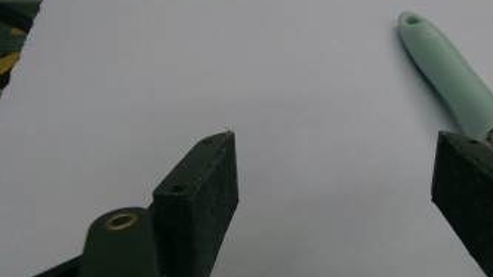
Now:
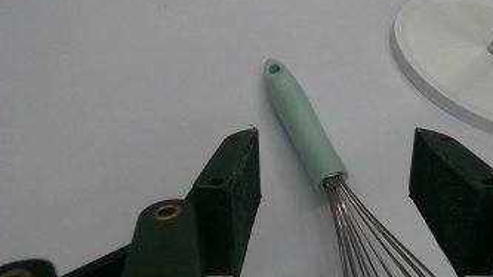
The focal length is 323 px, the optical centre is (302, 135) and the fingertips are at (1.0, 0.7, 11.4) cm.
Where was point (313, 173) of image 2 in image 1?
[471, 124]
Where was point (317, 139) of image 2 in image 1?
[477, 89]
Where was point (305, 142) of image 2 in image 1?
[461, 92]
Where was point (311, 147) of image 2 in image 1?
[470, 96]
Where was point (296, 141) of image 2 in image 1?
[448, 91]
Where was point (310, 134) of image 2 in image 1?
[467, 83]
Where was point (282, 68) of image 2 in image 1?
[421, 21]
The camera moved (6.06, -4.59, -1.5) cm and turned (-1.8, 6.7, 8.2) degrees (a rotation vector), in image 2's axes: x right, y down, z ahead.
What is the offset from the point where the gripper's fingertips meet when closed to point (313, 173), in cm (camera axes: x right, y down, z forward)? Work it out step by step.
Same point in image 1: (471, 124)
Lens distortion: small
With the camera's turn undone = (471, 124) rotated by (1.8, -6.7, -8.2) degrees = (422, 94)
Parallax in x = 422 − 313 = 109 px
Pixels from centre = 422 − 302 = 120 px
Depth = (focal length × move right − pixels from centre × move ahead) ÷ parallax = (323 × 6.06 − 120 × (-1.5)) ÷ 109 = (1957.38 − (-180)) ÷ 109 = 2137.38 ÷ 109 = 19.6 cm
Right of the camera = (x − centre x) × depth ÷ focal length = (313 − 302) × 19.6 ÷ 323 = 0.7 cm
Down from the camera = (y − centre y) × depth ÷ focal length = (173 − 135) × 19.6 ÷ 323 = 2.3 cm
Offset = (right, down, depth) − fingertips = (0.7, 2.3, 19.6) − (1.0, 0.7, 11.4) = (-0.3, 1.6, 8.2) cm
Is that point where the fingertips would close? no
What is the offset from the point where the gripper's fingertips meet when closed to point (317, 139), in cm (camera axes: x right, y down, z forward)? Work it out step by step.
Same point in image 1: (477, 89)
Lens distortion: small
With the camera's turn undone = (477, 89) rotated by (1.8, -6.7, -8.2) degrees = (423, 61)
Parallax in x = 423 − 317 = 106 px
Pixels from centre = 423 − 302 = 121 px
Depth = (focal length × move right − pixels from centre × move ahead) ÷ parallax = (323 × 6.06 − 121 × (-1.5)) ÷ 106 = (1957.38 − (-181.5)) ÷ 106 = 2138.88 ÷ 106 = 20.2 cm
Right of the camera = (x − centre x) × depth ÷ focal length = (317 − 302) × 20.2 ÷ 323 = 0.9 cm
Down from the camera = (y − centre y) × depth ÷ focal length = (139 − 135) × 20.2 ÷ 323 = 0.3 cm
Offset = (right, down, depth) − fingertips = (0.9, 0.3, 20.2) − (1.0, 0.7, 11.4) = (-0.1, -0.4, 8.8) cm
Is that point where the fingertips would close? no
